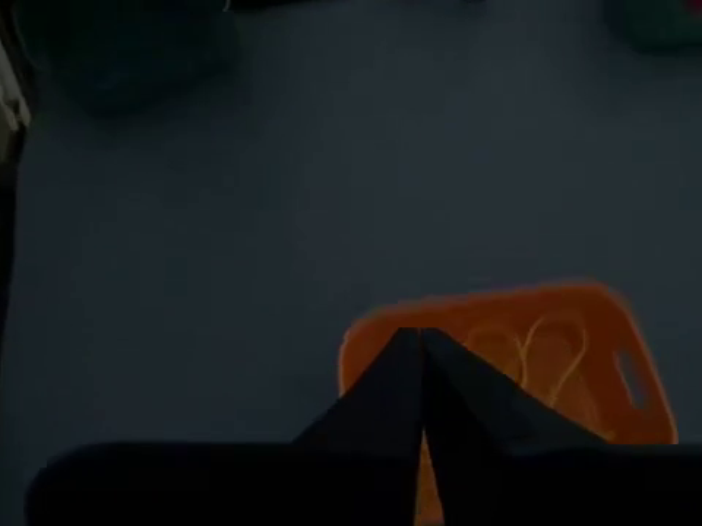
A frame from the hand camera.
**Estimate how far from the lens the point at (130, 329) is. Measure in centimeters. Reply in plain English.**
I'd say 32.1 cm.

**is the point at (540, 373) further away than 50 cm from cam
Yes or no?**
no

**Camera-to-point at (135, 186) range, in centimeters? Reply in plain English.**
The depth is 37.5 cm.

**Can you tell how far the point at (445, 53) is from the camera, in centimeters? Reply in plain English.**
Roughly 42.2 cm.

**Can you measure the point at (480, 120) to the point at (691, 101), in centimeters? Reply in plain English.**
The distance is about 18.1 cm.

